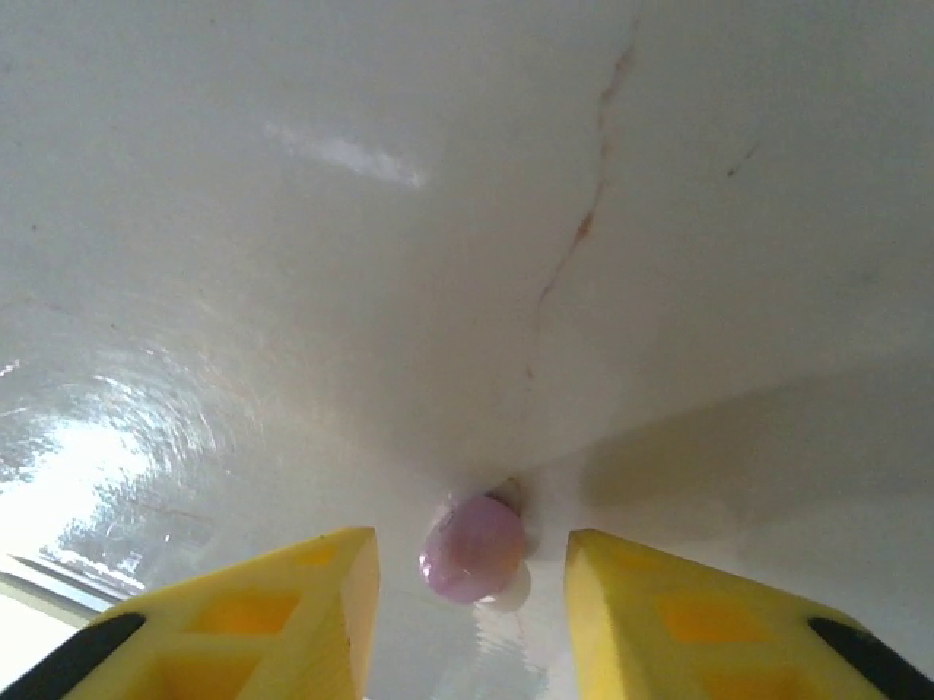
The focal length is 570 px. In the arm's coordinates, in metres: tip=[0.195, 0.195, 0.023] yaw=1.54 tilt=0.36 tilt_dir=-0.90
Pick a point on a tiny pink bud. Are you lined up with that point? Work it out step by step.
Tiny pink bud: pixel (472, 547)
Spot straight below the gripper: (480, 530)
Error right in the image ≈ -0.001 m
Error up in the image ≈ -0.003 m
Image right, in the arm's axes = (cos(yaw), sin(yaw)) = (cos(1.54), sin(1.54)) = (0.031, 1.000)
Image up, in the arm's axes = (-sin(yaw), cos(yaw)) = (-1.000, 0.031)
Move = error right * image right + error up * image up = -0.001 * (0.031, 1.000) + (-0.003) * (-1.000, 0.031) = (0.003, -0.001) m
Goal = tip + move = (0.195, 0.195) + (0.003, -0.001) = (0.198, 0.194) m
Distance to move = sqrt(0.003^2 + (-0.001)^2) = 0.003 m
Lined up (within 0.02 m)? 0.003 < 0.02, so yes
